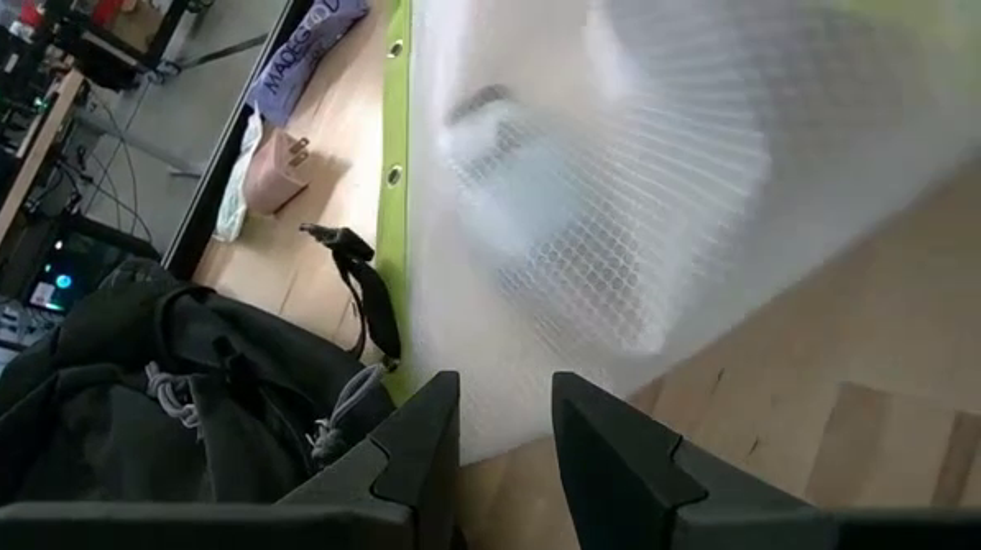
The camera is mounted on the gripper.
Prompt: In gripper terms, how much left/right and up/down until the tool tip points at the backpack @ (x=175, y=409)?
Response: 15.2 cm to the left, 8.6 cm down.

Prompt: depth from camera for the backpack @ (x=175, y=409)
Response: Roughly 26.3 cm.

